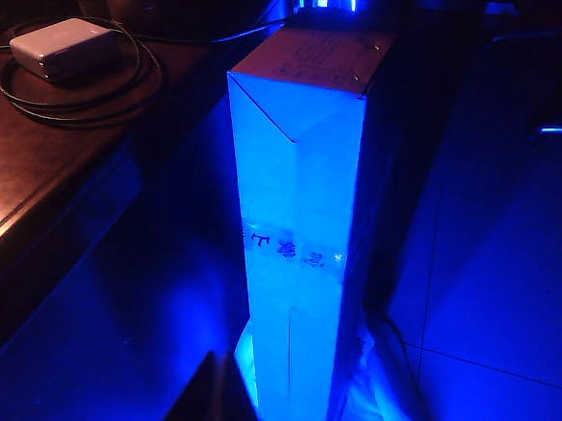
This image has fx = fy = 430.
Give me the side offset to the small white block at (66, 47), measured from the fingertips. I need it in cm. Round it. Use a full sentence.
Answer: The left-right offset of the small white block at (66, 47) with respect to the end effector is 18 cm to the left.
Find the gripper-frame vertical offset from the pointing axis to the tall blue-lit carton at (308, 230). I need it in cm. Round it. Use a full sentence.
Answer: The TCP, moving up or down in the gripper's own frame to center on the tall blue-lit carton at (308, 230), needs to go 17 cm down.
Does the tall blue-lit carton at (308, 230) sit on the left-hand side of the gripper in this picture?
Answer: no
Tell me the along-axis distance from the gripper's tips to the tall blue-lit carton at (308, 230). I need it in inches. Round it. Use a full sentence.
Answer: The forward distance from the fingertips along the tool axis to the tall blue-lit carton at (308, 230) is 11 in.
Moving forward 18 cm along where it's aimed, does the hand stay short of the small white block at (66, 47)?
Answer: yes
